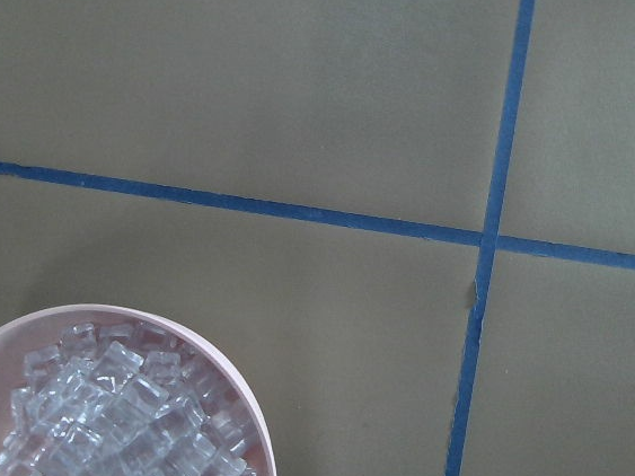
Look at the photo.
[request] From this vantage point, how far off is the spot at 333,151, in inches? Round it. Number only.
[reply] 14
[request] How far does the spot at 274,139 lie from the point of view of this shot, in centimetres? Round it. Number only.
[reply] 37
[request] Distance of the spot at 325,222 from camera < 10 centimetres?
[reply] No
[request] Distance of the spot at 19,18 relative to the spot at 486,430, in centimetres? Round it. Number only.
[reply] 44
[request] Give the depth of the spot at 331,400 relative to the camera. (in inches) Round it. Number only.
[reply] 14
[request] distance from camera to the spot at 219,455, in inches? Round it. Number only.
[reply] 12
